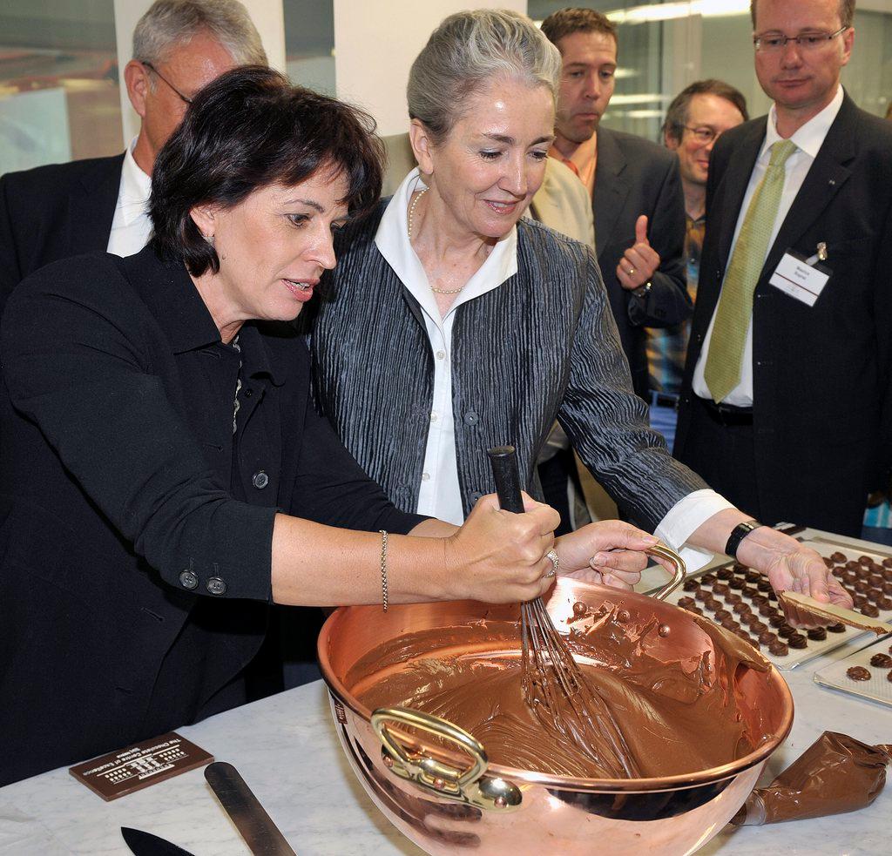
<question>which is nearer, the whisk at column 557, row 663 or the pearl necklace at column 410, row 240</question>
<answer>whisk</answer>
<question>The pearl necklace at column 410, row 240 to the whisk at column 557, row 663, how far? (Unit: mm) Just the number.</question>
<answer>686</answer>
